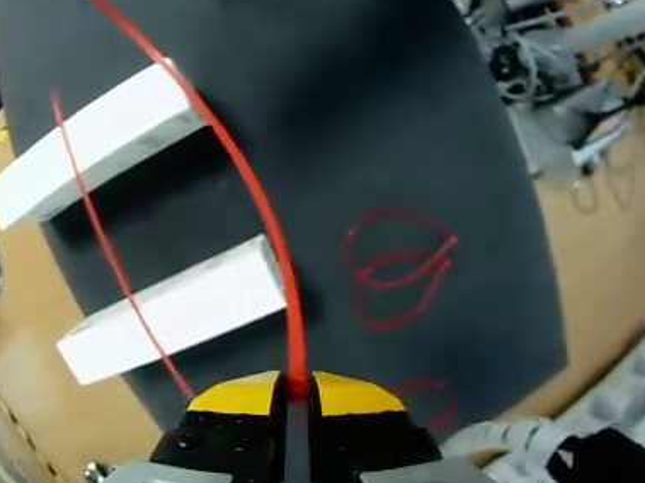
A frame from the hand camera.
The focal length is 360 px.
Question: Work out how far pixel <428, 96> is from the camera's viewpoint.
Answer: 446 mm

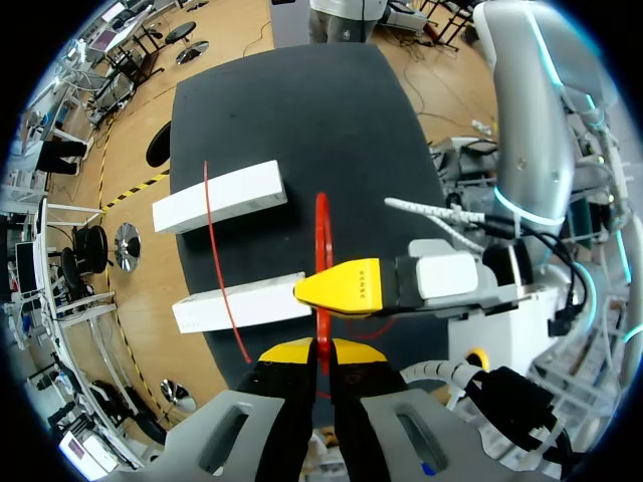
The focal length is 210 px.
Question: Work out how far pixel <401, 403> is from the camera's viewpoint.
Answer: 60 mm

